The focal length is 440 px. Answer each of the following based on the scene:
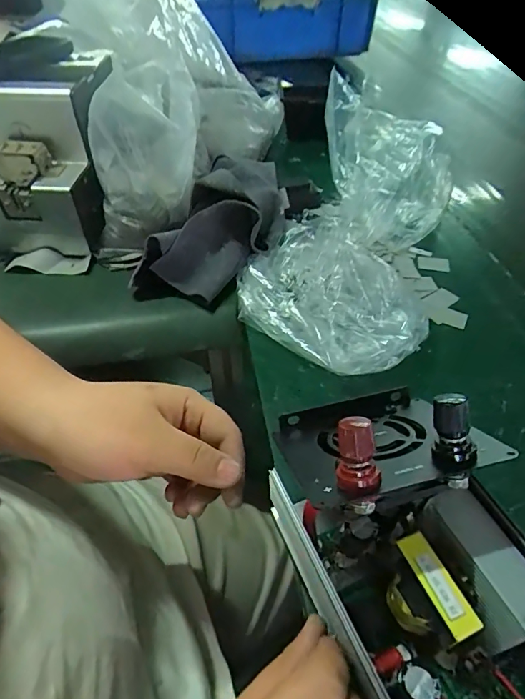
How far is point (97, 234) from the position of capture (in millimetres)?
495

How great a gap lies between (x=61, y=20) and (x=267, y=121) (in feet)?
1.181

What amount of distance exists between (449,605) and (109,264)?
41.3 centimetres

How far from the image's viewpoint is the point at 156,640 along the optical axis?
331 millimetres

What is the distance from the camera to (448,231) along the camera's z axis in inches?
21.81

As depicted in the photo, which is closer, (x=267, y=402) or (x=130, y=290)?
(x=267, y=402)

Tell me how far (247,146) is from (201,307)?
280 millimetres

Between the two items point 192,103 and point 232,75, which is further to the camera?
point 232,75

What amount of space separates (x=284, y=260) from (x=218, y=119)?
0.266 m

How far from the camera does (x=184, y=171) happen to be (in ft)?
1.507

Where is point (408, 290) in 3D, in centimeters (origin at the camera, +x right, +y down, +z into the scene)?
(13.9, -5.6, 42.0)

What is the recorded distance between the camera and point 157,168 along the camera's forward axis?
444mm

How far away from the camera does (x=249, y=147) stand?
577 millimetres

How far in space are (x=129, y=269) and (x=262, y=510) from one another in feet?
1.064

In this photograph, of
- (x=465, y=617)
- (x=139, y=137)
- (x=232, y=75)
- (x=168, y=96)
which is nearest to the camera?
(x=465, y=617)

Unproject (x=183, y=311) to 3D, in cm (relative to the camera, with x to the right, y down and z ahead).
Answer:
(-7.5, -3.7, 42.0)

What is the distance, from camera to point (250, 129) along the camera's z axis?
59.4 centimetres

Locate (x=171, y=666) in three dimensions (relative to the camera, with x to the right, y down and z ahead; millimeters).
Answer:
(-67, 234, 325)

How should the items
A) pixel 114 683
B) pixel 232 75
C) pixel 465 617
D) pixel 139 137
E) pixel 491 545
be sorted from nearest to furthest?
pixel 465 617 < pixel 491 545 < pixel 114 683 < pixel 139 137 < pixel 232 75

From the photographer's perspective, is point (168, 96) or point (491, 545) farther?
point (168, 96)

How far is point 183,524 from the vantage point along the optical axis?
43.8 cm

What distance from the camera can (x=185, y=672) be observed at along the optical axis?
328 mm

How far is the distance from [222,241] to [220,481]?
25.9 cm
